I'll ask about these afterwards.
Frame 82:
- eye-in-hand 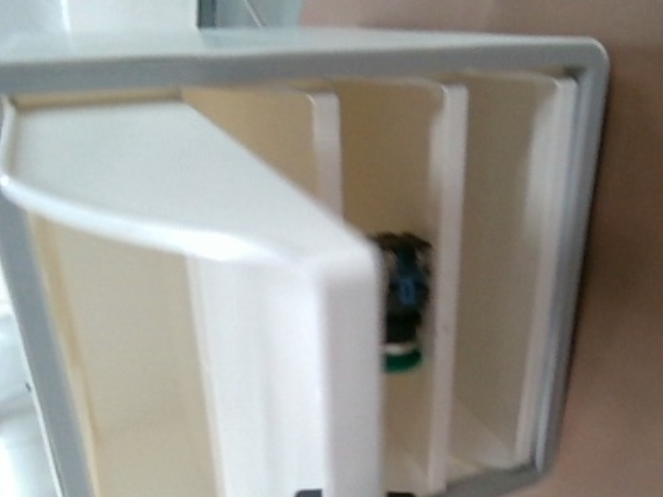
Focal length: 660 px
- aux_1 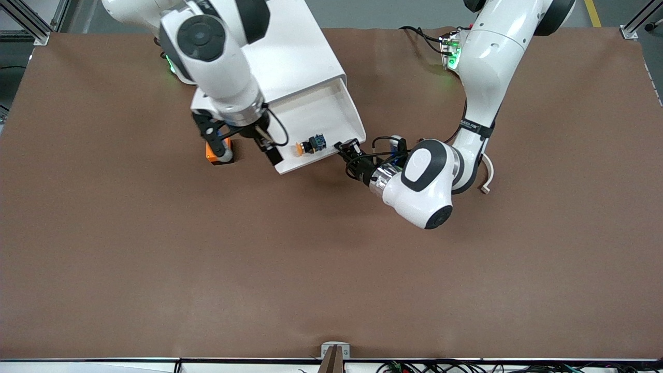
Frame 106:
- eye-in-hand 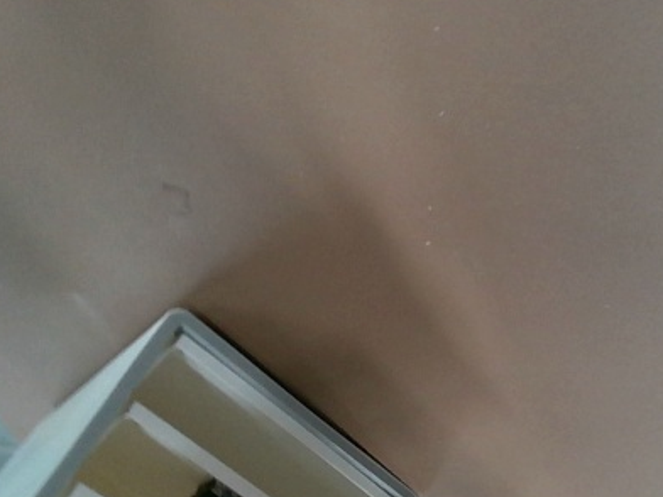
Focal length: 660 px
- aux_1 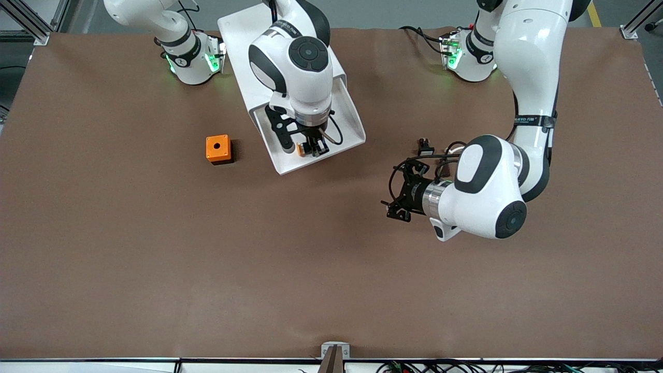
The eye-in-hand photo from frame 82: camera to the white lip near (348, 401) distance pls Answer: 124 mm.
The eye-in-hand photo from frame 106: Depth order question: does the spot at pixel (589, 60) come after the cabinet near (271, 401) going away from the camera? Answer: No.
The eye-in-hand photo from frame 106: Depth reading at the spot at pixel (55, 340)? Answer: 650 mm.
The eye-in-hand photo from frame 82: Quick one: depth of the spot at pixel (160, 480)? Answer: 355 mm.
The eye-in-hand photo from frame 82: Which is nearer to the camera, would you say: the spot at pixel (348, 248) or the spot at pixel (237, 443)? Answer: The spot at pixel (348, 248).
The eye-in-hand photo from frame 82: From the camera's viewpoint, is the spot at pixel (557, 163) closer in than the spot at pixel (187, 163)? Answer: No.
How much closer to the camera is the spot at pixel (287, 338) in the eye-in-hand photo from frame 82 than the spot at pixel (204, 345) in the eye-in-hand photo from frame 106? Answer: 319 mm.
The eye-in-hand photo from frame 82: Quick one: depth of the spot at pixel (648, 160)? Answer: 325 mm.
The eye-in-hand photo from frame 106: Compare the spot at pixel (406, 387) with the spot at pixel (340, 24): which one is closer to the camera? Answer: The spot at pixel (340, 24).
